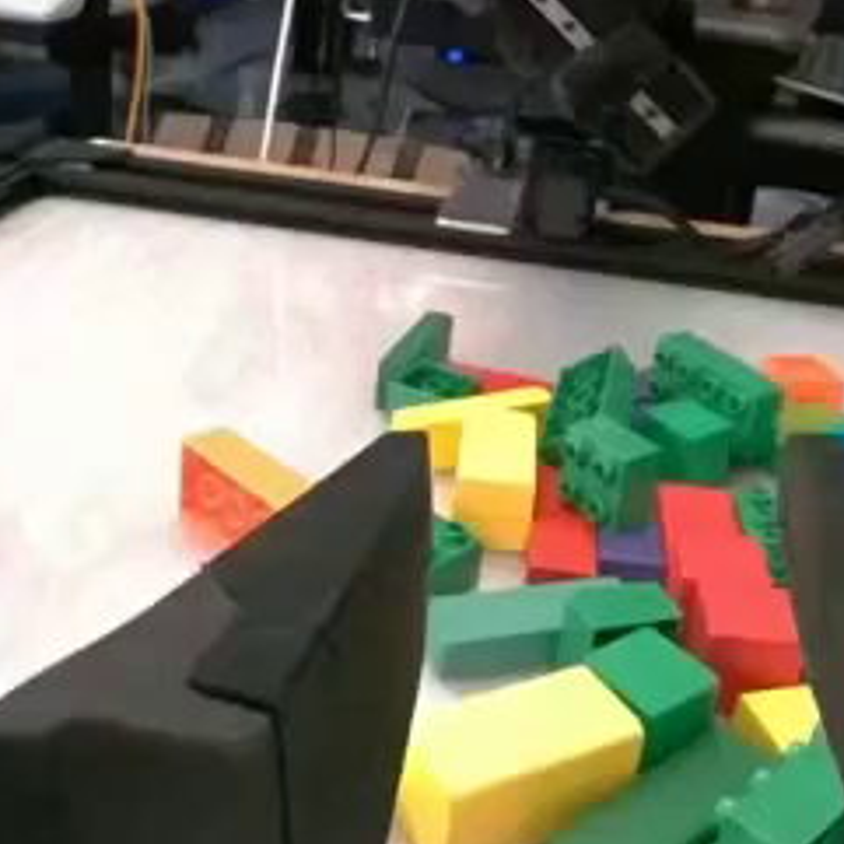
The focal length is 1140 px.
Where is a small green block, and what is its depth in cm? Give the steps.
Pixel: (614, 611)
Endpoints: (561, 632), (669, 603)
Size in the image = sqrt((669 - 561)^2 + (632 - 603)^2) = 112 px
Physical size ≈ 3.5 cm
Depth = focal length * physical size / size in the image = 1140 * 3.5 / 112 = 35.6 cm
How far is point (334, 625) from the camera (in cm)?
7.0
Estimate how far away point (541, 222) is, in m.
0.75
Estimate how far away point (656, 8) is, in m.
0.58
